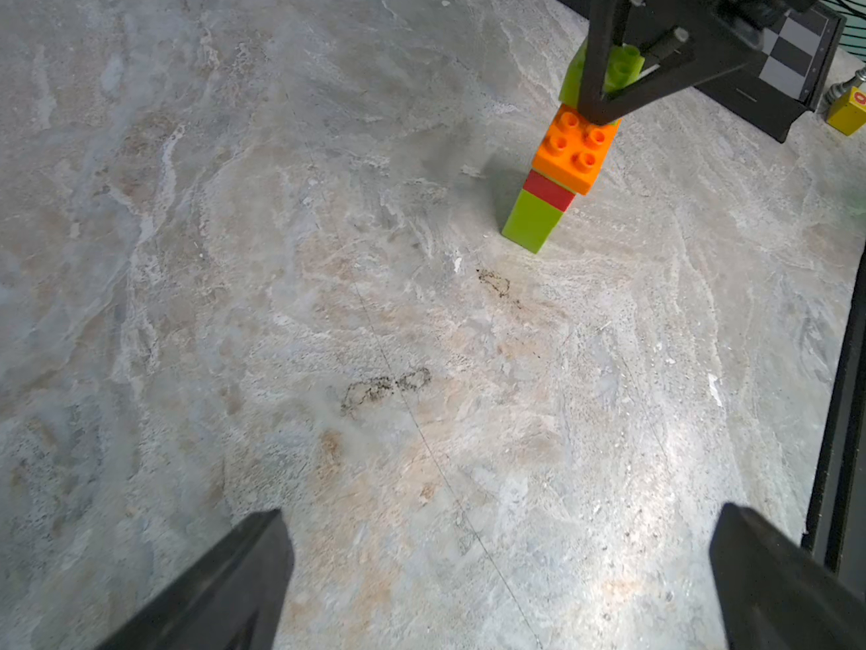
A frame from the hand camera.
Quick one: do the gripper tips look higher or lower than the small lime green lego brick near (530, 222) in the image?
lower
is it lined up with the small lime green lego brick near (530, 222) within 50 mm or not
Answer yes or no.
yes
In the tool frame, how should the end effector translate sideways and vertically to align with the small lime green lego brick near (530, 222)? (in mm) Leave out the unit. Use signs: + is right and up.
(23, -23)
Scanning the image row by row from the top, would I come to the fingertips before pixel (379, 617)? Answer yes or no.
yes
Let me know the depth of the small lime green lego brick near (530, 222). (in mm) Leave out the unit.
312
